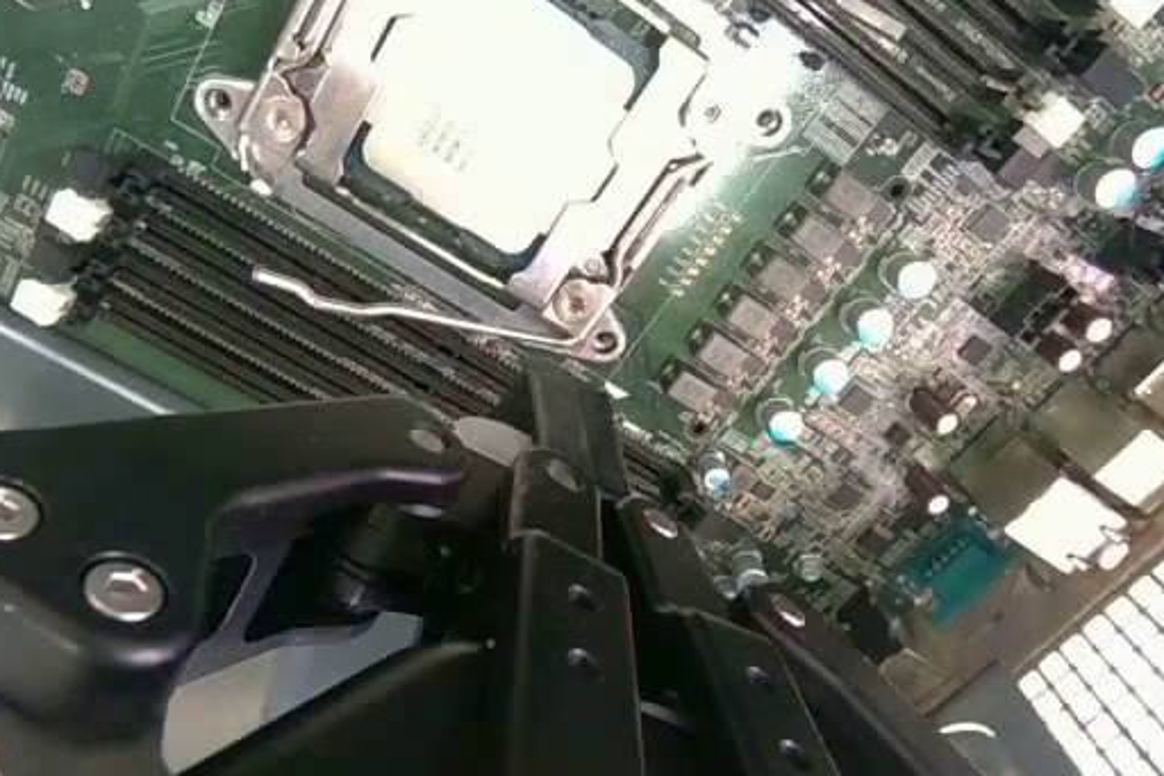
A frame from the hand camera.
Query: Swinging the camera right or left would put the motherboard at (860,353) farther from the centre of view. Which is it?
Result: left
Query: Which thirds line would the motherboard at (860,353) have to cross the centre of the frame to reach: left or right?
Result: left
